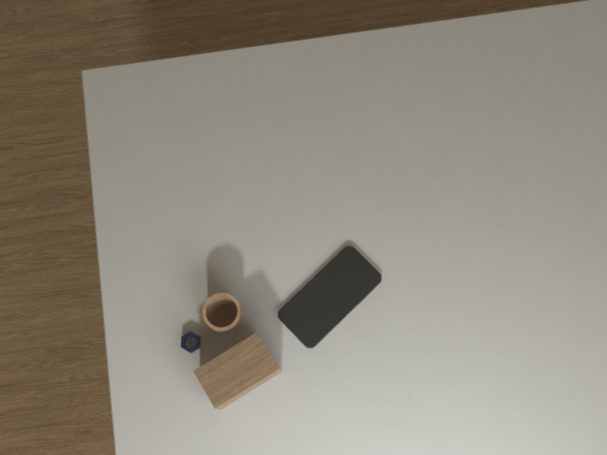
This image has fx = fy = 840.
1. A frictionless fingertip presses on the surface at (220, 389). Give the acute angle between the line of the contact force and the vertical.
approx. 0 degrees
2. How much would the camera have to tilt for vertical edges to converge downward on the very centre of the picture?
approx. 13 degrees
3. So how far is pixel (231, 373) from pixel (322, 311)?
approx. 161 mm
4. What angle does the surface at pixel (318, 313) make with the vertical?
approx. 90 degrees
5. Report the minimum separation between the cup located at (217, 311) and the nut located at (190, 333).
approx. 21 mm
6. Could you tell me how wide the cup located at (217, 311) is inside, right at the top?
approx. 43 mm
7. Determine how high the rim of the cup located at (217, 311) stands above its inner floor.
approx. 54 mm
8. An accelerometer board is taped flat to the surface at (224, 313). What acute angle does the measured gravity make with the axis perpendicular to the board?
approx. 0 degrees
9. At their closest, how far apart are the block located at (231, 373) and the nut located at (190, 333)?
approx. 31 mm
